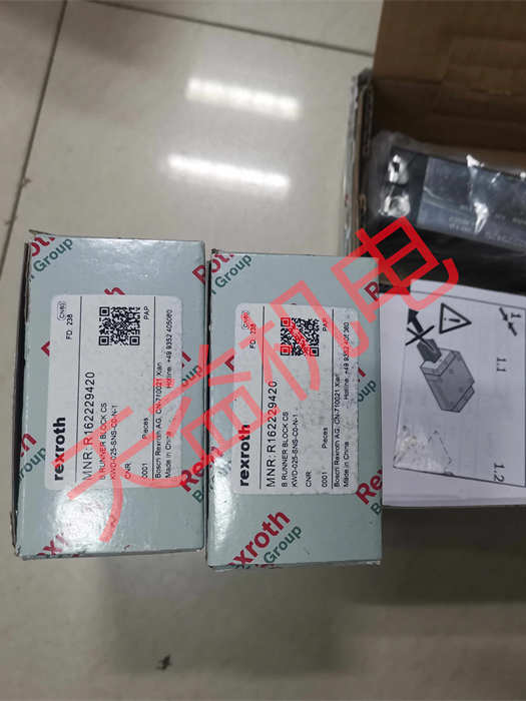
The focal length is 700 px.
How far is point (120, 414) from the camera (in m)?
0.257
